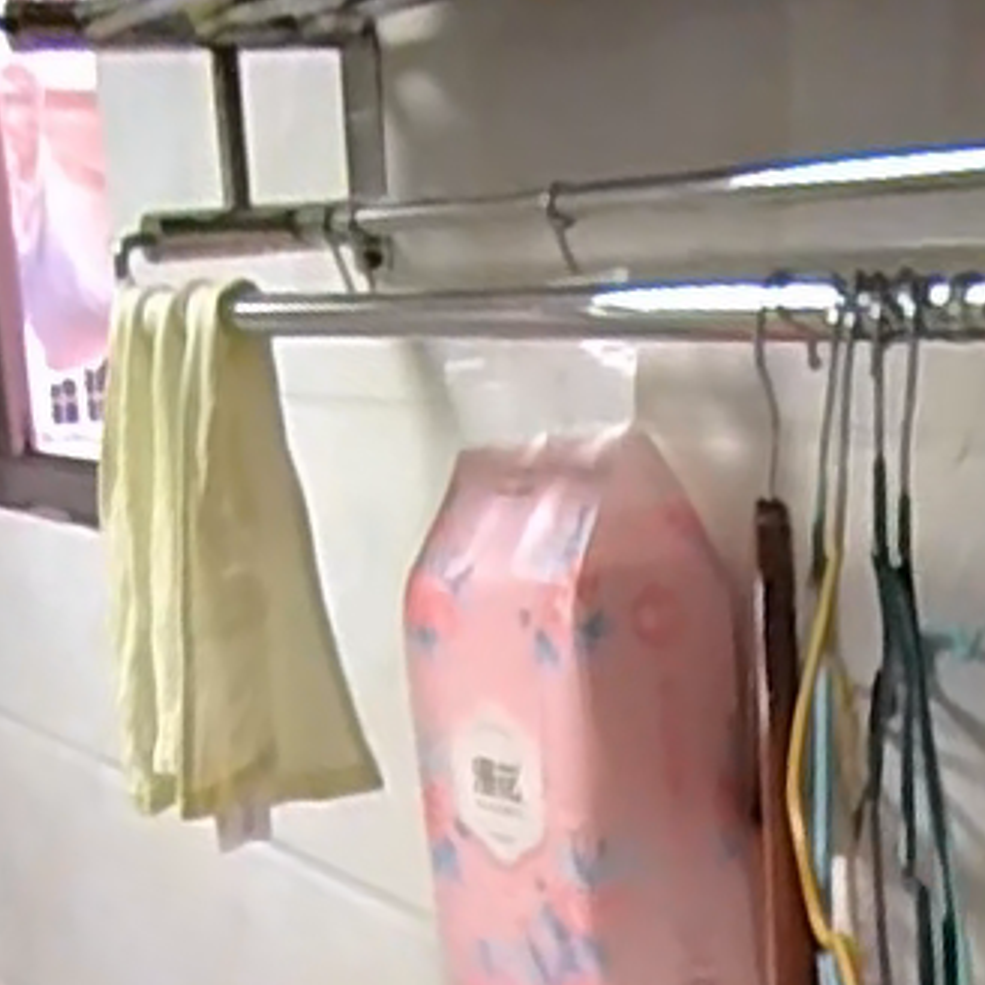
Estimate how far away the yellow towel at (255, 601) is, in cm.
76.7
